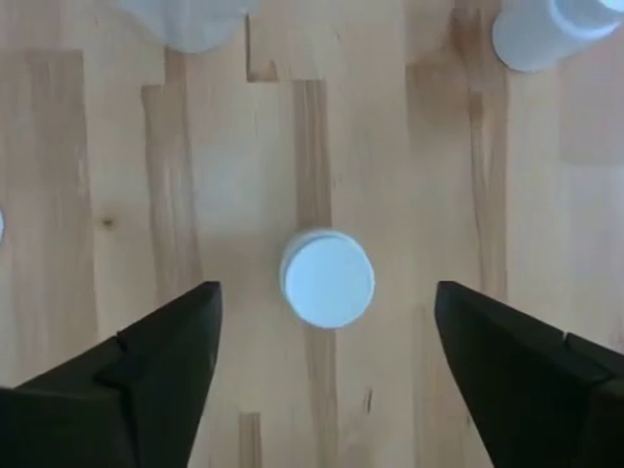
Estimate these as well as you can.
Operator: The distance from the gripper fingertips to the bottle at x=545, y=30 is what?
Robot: 18 centimetres
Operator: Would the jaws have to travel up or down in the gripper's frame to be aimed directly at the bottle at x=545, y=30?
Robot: up
